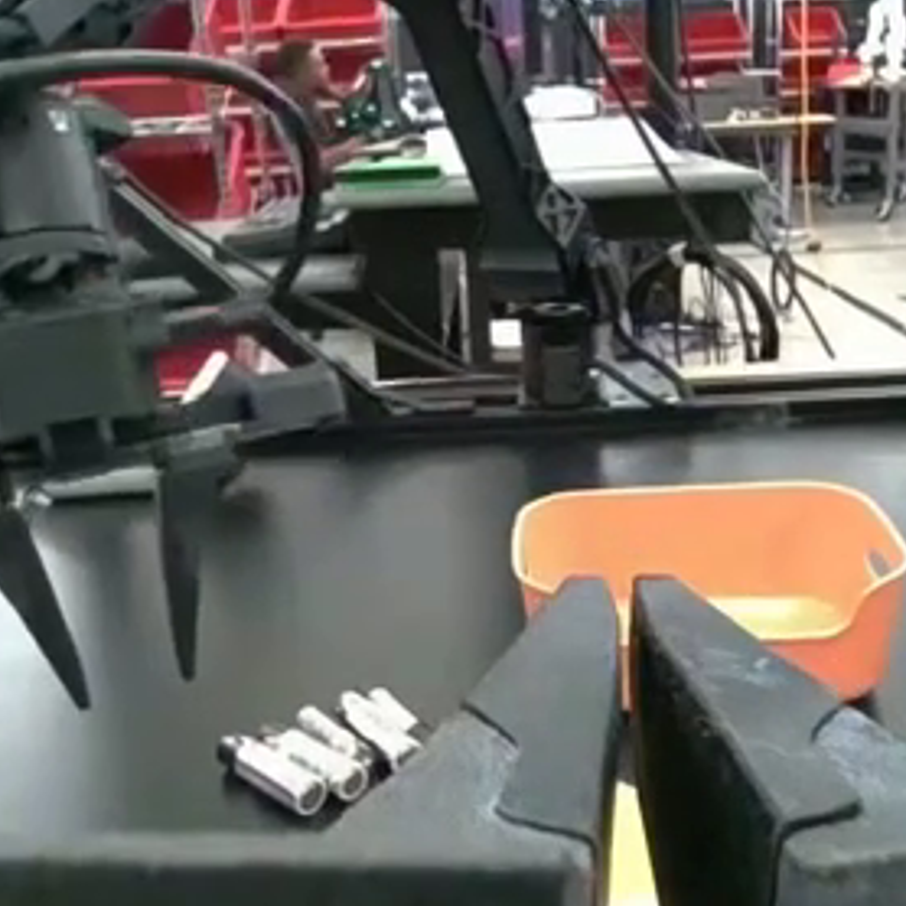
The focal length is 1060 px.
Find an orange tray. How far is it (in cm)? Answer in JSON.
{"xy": [783, 549], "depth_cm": 51.7}
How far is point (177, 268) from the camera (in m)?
0.825
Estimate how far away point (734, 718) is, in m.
0.073
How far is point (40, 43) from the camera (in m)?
0.338
